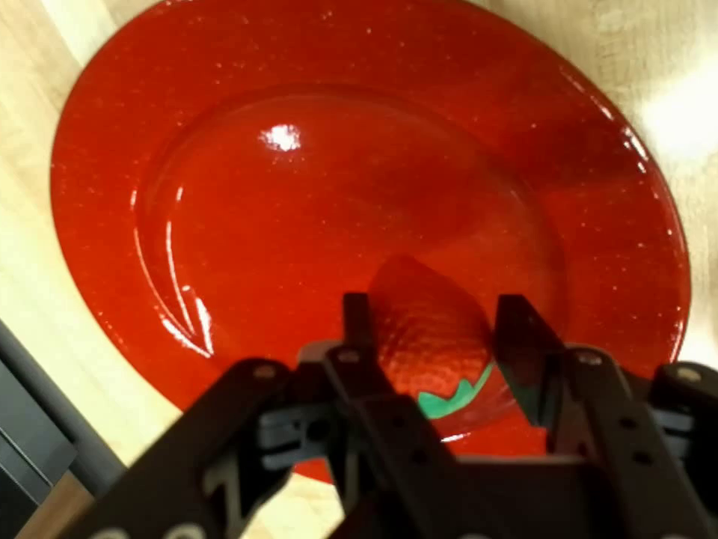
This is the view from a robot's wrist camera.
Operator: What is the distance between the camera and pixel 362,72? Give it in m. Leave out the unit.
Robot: 0.180
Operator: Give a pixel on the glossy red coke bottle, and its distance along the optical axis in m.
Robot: Not in view
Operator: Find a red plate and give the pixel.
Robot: 306,218
